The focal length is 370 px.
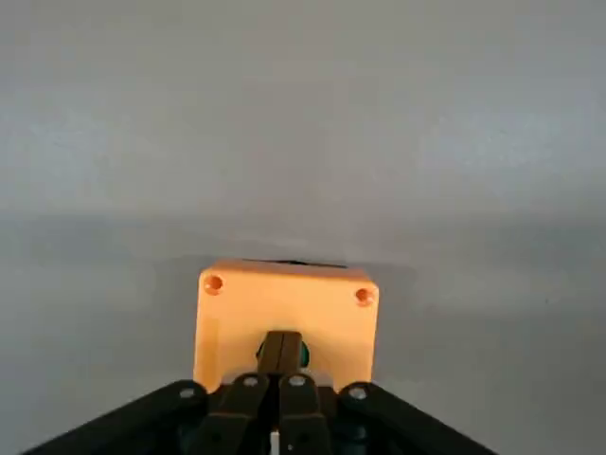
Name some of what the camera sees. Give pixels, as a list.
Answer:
- green button (304, 355)

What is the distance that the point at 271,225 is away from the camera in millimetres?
226

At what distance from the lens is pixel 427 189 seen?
0.22 metres

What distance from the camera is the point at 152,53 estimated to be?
8.53 inches

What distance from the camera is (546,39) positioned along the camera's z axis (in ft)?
0.71

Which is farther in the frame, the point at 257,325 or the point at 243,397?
the point at 257,325

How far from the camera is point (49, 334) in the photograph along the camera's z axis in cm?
23.3

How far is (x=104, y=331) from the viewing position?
233 millimetres

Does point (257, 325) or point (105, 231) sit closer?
point (257, 325)

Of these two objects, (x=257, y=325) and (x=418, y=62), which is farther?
(x=418, y=62)

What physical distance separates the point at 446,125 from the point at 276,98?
4.08 inches

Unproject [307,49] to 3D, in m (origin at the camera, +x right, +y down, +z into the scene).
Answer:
(0.002, -0.108, 0.216)

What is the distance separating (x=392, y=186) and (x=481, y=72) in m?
0.09

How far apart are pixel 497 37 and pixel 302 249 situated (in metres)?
0.17

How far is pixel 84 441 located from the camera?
0.276ft

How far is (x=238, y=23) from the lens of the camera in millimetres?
215

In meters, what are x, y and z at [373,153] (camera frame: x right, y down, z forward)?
(0.042, -0.048, 0.222)

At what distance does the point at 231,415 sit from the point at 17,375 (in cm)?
23.1
